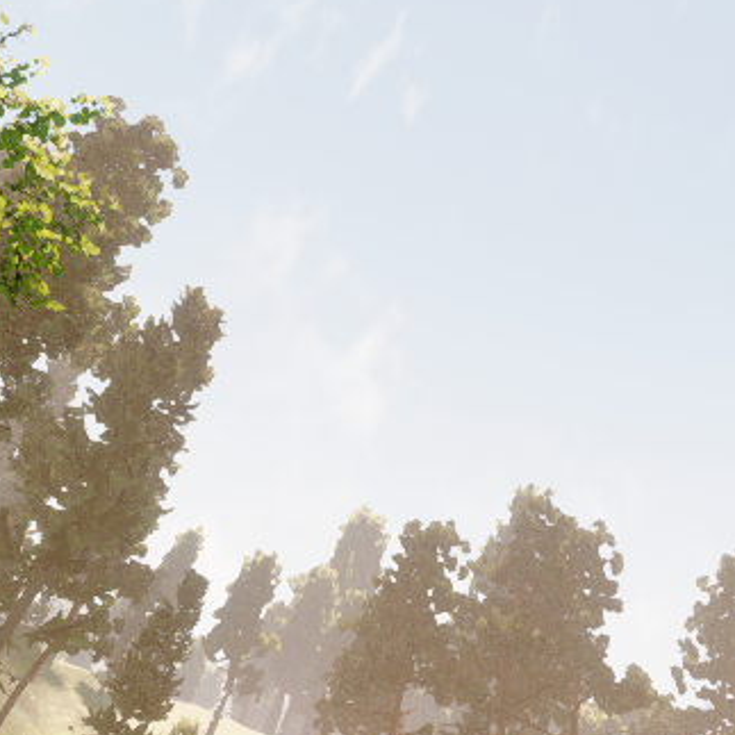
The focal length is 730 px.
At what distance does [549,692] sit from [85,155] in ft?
183

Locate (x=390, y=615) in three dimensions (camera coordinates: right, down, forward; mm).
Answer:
(1807, 19318, 55822)

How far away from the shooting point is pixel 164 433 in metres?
50.1

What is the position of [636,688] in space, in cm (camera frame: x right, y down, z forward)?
(2125, 2545, 5648)

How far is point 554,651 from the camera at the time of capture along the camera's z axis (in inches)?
2310

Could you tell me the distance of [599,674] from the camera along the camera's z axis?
193 ft

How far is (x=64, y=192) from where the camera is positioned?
8.59 meters

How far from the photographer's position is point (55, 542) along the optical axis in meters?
39.1

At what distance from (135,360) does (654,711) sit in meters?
64.0

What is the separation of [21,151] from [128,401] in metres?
40.4

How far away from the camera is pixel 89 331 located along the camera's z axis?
135 ft

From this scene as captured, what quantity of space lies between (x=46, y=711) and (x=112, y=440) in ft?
140

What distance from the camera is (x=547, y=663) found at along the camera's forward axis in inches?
2309

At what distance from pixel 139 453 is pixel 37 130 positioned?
123 feet

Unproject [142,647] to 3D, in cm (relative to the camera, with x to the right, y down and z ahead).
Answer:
(-1450, 1816, 4672)

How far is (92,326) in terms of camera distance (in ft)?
135

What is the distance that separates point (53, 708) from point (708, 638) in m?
67.0

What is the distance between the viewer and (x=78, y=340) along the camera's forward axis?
3885 cm
